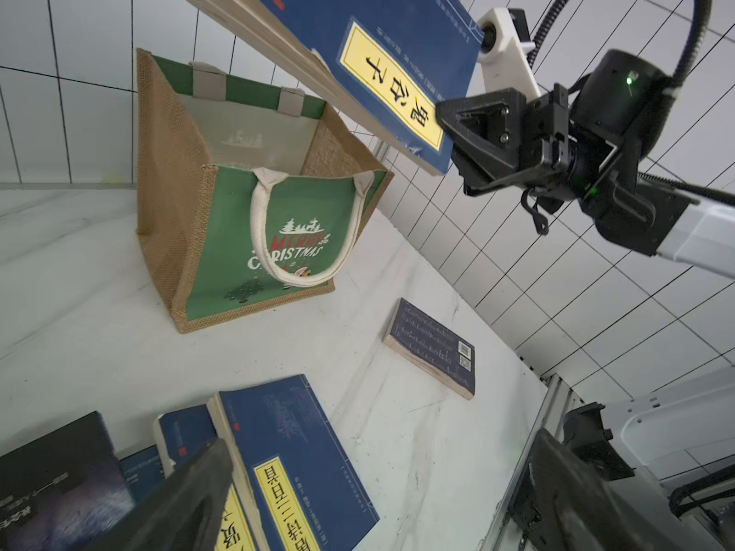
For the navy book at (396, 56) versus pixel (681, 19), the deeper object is pixel (681, 19).
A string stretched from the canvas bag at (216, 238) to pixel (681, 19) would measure 78 cm.
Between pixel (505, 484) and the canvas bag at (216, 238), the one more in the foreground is the canvas bag at (216, 238).
